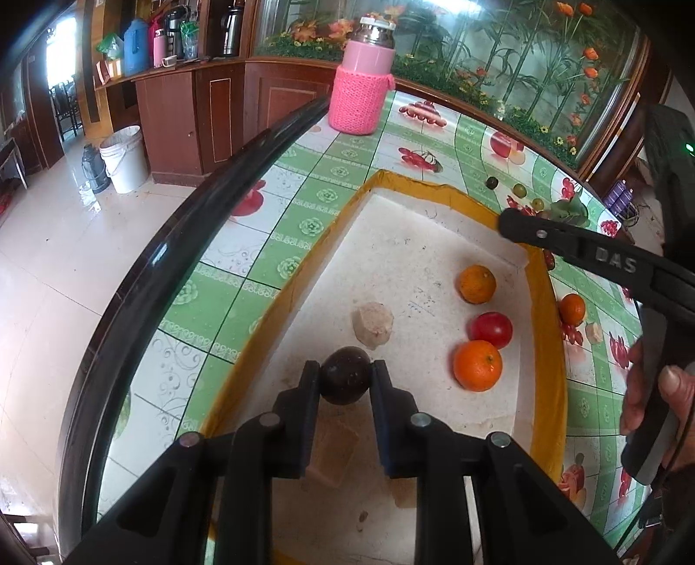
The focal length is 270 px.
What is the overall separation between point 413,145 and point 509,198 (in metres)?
0.178

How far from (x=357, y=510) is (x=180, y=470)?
0.108m

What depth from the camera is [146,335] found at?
13.7cm

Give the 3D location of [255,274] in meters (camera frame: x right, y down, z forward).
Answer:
(-0.062, -0.018, 0.183)

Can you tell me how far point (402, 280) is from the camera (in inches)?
8.00

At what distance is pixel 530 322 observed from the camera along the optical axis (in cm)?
19.5

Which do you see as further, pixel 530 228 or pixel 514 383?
pixel 514 383

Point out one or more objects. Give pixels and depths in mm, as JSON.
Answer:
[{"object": "white yellow-rimmed foam tray", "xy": [435, 244], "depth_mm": 235}, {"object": "round dark-purple fruit", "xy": [346, 374], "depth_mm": 113}]

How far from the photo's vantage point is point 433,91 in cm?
83.5

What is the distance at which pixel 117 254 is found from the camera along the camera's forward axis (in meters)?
0.960

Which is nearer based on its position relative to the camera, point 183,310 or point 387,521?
point 387,521

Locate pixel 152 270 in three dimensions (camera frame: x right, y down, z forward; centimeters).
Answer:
(-13.9, -2.1, 15.8)

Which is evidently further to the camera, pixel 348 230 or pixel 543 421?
pixel 348 230

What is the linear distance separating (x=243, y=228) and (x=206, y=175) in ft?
4.480

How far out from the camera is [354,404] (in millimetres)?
148

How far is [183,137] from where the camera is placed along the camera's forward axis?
0.993m

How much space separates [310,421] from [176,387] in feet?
0.333

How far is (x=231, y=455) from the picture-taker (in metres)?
0.057
